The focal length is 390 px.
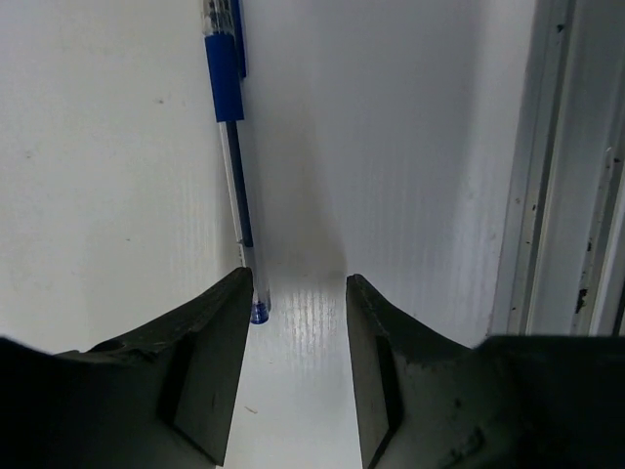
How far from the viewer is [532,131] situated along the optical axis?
0.142 metres

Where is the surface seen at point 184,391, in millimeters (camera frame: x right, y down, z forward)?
(-26, 31, 76)

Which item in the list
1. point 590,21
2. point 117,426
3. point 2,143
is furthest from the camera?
point 2,143

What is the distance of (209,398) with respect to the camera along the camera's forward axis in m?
0.094

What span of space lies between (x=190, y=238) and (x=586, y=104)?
16.2 cm

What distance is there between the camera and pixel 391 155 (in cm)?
14.8

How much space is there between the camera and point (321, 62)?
13.9cm

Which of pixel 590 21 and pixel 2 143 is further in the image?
pixel 2 143

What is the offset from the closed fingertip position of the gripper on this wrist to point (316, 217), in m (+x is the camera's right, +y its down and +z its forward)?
(0.008, -0.025, 0.007)

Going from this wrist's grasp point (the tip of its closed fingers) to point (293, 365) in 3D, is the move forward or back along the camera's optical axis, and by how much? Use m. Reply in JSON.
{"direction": "forward", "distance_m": 0.029}

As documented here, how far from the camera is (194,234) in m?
0.162

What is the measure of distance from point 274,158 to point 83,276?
4.04 inches

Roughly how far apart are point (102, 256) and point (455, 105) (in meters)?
0.159

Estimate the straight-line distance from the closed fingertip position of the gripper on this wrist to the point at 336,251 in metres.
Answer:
0.022

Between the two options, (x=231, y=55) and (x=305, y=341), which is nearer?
(x=231, y=55)

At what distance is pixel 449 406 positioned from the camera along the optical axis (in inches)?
1.82

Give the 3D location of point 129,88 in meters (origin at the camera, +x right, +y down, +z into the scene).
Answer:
(-0.070, -0.057, 0.146)

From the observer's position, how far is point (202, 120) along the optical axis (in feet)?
0.486

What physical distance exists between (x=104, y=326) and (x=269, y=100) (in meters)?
0.128

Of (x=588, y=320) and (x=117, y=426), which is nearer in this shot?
(x=117, y=426)

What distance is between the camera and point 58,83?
5.79 inches

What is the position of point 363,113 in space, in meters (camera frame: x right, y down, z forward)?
(0.019, -0.047, 0.144)

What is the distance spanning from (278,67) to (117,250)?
0.337ft

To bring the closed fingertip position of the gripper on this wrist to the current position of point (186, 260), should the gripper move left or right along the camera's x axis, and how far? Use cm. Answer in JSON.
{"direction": "left", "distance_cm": 4.9}

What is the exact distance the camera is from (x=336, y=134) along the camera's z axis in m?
0.147

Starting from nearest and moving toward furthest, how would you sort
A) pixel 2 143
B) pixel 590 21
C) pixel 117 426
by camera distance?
pixel 117 426
pixel 590 21
pixel 2 143

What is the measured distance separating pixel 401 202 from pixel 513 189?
0.142ft
